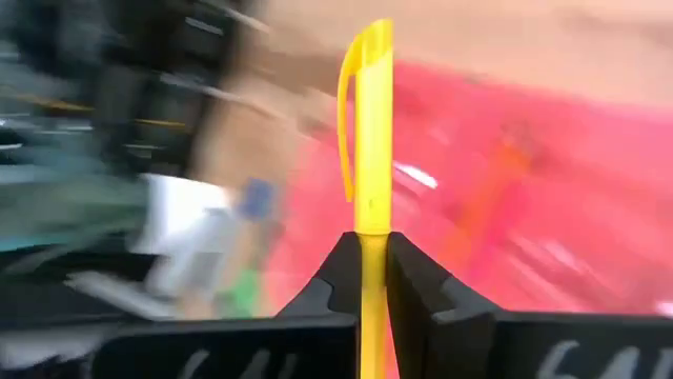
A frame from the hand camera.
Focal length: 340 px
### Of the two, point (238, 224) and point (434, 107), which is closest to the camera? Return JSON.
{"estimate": "point (434, 107)"}

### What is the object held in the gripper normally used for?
Writing or drawing

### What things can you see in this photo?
A yellow pen held between black gripper fingers, with a blurry red or pink surface and some dark and pale clutter behind it.

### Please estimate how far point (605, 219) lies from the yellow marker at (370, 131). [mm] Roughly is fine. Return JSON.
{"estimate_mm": 123}

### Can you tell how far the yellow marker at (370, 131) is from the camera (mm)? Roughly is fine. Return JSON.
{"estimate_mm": 95}

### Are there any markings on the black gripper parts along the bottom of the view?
Yes, there are pale, blurry characters on the black parts near the bottom edge.

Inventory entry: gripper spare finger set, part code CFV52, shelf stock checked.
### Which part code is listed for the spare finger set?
CFV52

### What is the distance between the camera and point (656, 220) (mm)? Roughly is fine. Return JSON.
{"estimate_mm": 137}

